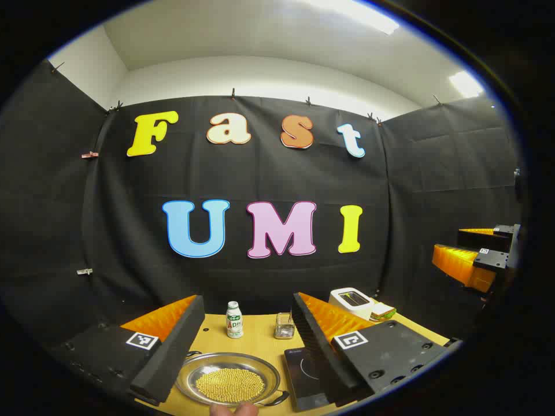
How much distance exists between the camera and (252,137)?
3.107 feet

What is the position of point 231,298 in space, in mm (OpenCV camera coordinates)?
(-222, 540, 842)

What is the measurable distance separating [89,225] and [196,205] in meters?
0.698

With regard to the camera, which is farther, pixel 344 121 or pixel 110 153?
pixel 344 121

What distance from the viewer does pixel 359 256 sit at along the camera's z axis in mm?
1021

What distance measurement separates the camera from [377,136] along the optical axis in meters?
1.156

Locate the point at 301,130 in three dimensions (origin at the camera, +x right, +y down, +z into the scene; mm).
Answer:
(162, -531, 1030)

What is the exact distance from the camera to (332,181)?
102.3 centimetres

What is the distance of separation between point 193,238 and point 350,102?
5.212ft

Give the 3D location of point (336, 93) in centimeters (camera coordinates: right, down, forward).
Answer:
(53.1, -105.0, 118.9)

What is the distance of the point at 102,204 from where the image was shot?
0.681m

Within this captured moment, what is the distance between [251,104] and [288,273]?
1.134 m

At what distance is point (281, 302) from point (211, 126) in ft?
3.868

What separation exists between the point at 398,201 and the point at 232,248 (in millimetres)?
1083

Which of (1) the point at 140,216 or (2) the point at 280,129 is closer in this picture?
(1) the point at 140,216

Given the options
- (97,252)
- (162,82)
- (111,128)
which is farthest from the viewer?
(162,82)

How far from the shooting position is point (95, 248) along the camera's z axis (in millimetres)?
631

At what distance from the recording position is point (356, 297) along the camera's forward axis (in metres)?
0.613

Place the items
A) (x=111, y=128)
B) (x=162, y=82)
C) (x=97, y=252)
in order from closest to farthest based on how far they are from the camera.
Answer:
(x=97, y=252) → (x=111, y=128) → (x=162, y=82)

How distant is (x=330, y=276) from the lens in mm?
969

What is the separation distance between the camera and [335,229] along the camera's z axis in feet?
3.281

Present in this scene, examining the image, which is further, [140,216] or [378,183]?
[378,183]

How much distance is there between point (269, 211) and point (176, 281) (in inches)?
24.88
